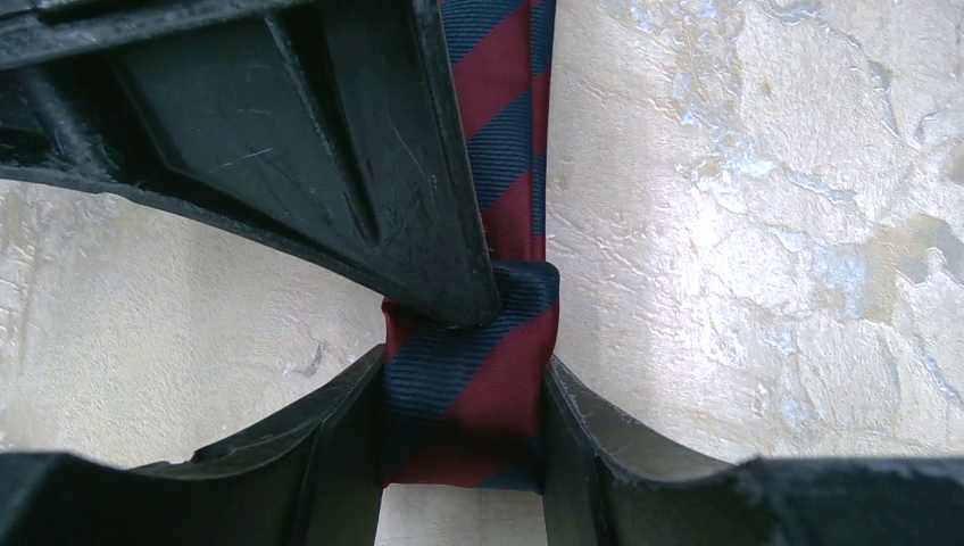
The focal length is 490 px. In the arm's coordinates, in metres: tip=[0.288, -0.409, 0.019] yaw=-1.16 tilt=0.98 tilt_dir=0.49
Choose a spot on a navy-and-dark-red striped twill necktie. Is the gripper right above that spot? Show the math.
Navy-and-dark-red striped twill necktie: pixel (463, 374)
Where the gripper would land: (464, 356)
Error right in the picture ≈ 0.005 m
Error up in the picture ≈ -0.003 m
Picture right, in the arm's axes = (cos(yaw), sin(yaw)) = (cos(-1.16), sin(-1.16)) = (0.399, -0.917)
Picture up, in the arm's axes = (-sin(yaw), cos(yaw)) = (0.917, 0.399)
Move = error right * picture right + error up * picture up = 0.005 * (0.399, -0.917) + (-0.003) * (0.917, 0.399) = (-0.001, -0.006) m
Goal = tip + move = (0.288, -0.409) + (-0.001, -0.006) = (0.287, -0.415) m
Length of the move = sqrt((-0.001)^2 + (-0.006)^2) = 0.006 m
Lined up (within 0.02 m)? 0.006 < 0.02, so yes
